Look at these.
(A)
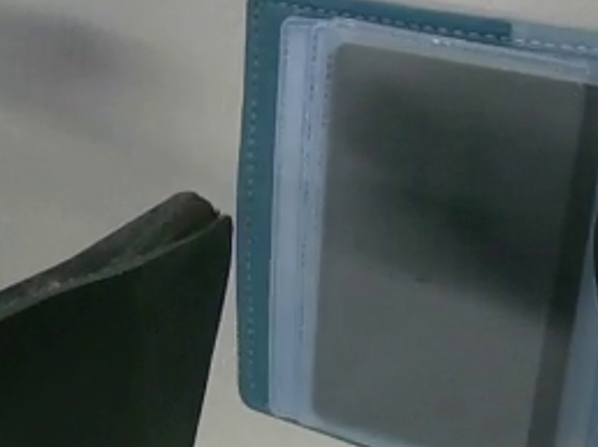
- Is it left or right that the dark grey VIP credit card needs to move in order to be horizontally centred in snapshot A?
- left
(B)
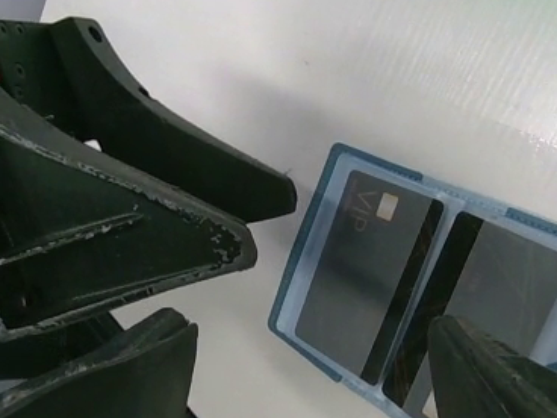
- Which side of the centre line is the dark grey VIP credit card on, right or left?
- right
